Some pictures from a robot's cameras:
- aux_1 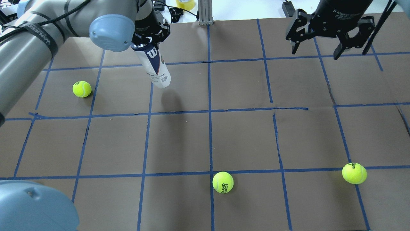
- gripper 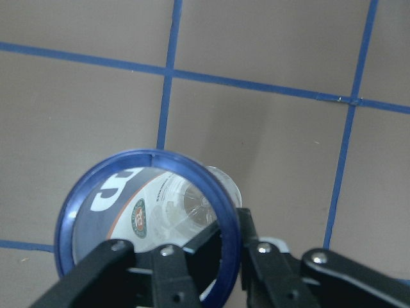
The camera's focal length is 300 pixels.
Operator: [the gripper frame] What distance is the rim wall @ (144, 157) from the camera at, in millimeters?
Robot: 140mm
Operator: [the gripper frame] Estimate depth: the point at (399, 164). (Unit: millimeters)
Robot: 406mm
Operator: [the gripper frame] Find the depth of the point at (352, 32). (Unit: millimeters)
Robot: 384mm
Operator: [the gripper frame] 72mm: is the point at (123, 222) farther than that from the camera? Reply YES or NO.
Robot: YES
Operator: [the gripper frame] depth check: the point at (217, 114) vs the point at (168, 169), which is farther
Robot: the point at (217, 114)
